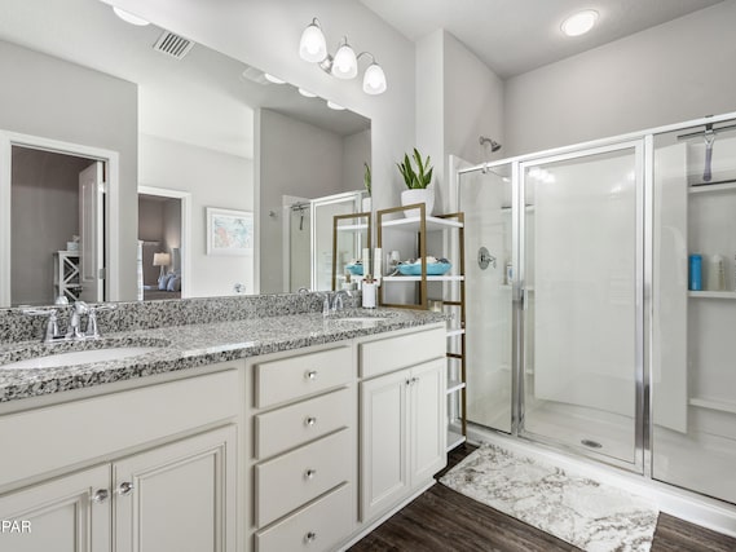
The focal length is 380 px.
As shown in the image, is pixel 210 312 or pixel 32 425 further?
pixel 210 312

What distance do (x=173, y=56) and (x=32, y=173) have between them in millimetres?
672

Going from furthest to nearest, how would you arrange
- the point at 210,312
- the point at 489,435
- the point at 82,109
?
the point at 489,435 > the point at 210,312 > the point at 82,109

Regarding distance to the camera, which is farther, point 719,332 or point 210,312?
point 719,332

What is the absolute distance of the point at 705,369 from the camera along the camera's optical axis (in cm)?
189

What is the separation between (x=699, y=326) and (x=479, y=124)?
1.79 metres

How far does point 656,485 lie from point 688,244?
3.75ft

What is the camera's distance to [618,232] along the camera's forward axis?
2.09 m

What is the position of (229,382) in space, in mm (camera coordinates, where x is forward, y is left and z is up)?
(1015, 374, -286)

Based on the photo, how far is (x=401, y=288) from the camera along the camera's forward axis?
2.40 metres

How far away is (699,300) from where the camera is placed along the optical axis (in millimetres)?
1886

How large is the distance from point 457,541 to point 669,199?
6.04 feet

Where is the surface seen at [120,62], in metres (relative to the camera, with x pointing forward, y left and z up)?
(1.30, 0.86, 0.74)

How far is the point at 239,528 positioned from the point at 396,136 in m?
2.16

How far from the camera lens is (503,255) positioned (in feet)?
8.04

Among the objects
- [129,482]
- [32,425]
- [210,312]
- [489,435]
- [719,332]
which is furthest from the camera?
[489,435]

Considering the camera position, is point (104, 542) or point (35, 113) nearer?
point (104, 542)

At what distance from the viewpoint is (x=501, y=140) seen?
10.2ft

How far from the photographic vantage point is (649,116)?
8.33ft

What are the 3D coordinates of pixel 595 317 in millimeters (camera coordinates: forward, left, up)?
(2216, -1280, -233)

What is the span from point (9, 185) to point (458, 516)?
2038mm

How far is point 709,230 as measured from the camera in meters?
1.85

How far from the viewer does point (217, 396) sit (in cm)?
99
